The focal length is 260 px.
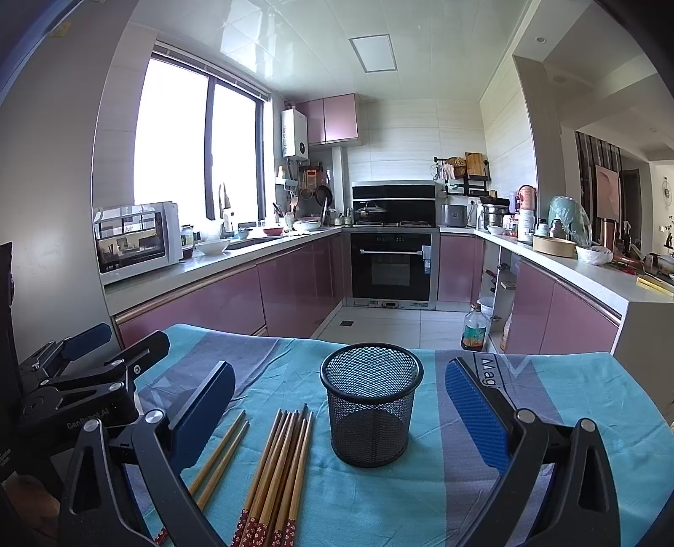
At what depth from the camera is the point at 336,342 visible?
193.1 centimetres

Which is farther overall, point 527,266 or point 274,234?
point 274,234

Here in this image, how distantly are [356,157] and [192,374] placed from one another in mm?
2893

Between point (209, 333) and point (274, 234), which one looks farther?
point (274, 234)

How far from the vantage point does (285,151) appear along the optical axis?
227.2 cm

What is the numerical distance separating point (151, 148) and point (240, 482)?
1658mm

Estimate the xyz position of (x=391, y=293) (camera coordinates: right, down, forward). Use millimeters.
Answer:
(508, 17, 2474)

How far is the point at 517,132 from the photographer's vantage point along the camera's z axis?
1.351m

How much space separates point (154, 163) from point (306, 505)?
1.689 meters

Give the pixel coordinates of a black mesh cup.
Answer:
(371, 404)

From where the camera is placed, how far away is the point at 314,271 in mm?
1880

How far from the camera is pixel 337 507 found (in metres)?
0.164

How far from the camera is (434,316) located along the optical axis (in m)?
2.266

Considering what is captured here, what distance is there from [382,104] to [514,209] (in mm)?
1939

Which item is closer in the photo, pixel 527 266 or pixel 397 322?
pixel 527 266

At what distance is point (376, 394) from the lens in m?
0.229

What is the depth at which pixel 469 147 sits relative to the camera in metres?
2.260

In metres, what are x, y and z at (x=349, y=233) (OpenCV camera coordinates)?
(0.105, -0.546, 2.393)
